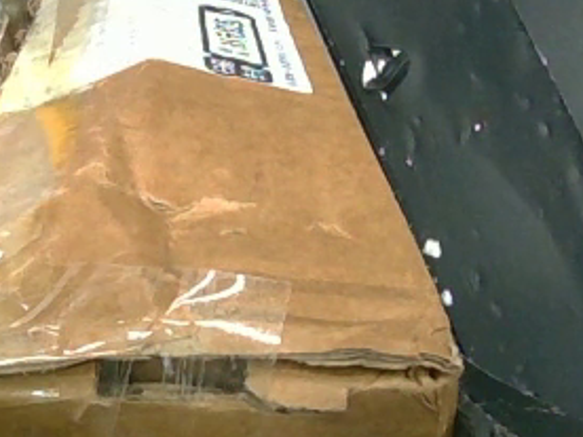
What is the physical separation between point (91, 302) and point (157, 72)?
0.06 meters

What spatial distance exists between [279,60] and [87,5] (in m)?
0.05

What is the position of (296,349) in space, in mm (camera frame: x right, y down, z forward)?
(0, 14, 92)

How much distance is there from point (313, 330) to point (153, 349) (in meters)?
0.02

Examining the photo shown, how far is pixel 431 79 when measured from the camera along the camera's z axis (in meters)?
0.30

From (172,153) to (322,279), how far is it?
0.03 m

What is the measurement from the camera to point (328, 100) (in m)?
0.15

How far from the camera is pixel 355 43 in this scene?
1.020ft

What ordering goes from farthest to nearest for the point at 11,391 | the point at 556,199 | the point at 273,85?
the point at 556,199 > the point at 273,85 > the point at 11,391

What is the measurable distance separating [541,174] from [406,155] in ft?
0.15

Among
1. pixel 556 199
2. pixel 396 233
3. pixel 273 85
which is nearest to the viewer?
pixel 396 233

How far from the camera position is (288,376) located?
9.1cm

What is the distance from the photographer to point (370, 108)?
307 millimetres

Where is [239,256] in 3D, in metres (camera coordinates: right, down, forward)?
(-0.007, 0.005, 0.104)

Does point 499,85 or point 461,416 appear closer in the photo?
point 461,416

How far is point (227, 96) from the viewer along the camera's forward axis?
141 mm

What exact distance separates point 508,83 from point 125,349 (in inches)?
8.95

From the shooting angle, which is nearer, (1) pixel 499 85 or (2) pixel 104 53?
(2) pixel 104 53

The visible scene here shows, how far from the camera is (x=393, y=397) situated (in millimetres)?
94

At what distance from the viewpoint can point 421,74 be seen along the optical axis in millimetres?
300

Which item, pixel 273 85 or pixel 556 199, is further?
pixel 556 199

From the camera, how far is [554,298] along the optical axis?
276 millimetres

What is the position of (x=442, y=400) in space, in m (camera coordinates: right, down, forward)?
(0.017, 0.020, 0.096)
